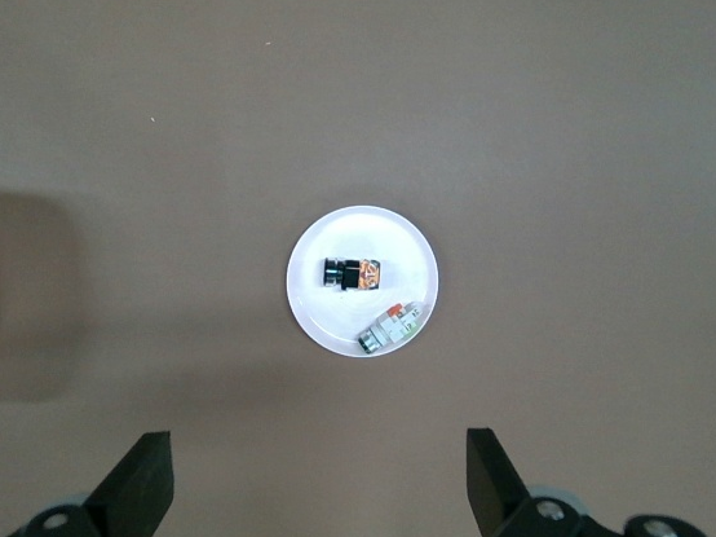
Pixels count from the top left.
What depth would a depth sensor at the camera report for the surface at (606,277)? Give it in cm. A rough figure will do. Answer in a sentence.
The surface at (606,277) sits about 64 centimetres away.
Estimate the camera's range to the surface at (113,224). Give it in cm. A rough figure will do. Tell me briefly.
Roughly 61 centimetres.
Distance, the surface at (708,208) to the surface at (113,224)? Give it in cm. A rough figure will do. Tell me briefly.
approx 75 centimetres
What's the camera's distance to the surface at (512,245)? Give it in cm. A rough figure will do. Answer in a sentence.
The surface at (512,245) sits about 63 centimetres away.
